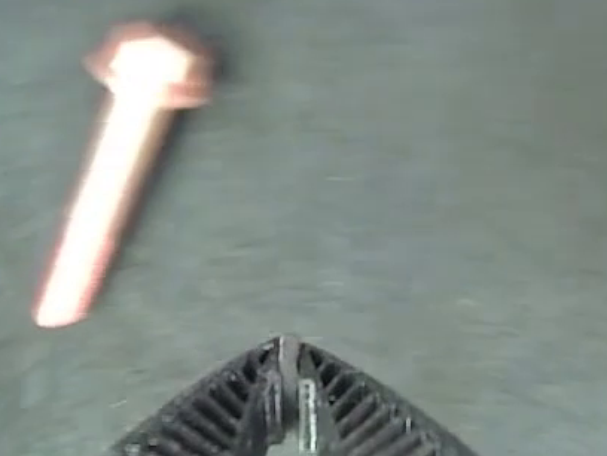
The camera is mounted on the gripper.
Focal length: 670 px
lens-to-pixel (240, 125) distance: 148 millimetres
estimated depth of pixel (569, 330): 193 millimetres
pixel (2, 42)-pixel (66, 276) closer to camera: Pixel (2, 42)
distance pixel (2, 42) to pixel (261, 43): 49 millimetres
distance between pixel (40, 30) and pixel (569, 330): 156 millimetres
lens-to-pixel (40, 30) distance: 134 millimetres
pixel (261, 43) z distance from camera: 139 millimetres
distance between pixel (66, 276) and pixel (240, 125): 55 millimetres
